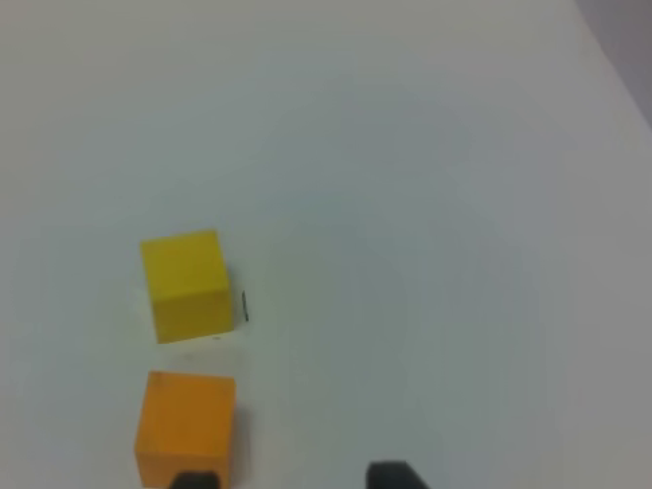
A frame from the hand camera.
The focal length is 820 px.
Given a maximum jaw aperture of 23 millimetres, is the yellow block @ column 184, row 284 too wide to be grasped between the jaws? -> Yes
Using the orange block @ column 184, row 430 as the anchor, which vertical direction in the image is the yellow block @ column 184, row 284? Answer up or down. -> up
